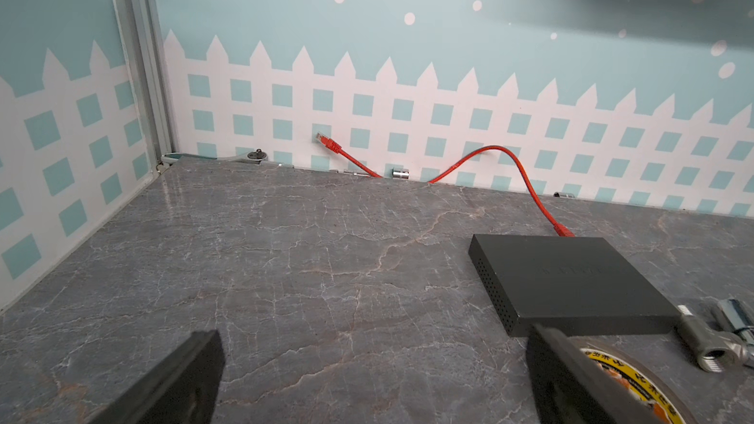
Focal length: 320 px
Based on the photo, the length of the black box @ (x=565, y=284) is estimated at 163 mm.
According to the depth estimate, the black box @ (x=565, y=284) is 301 mm from the camera.
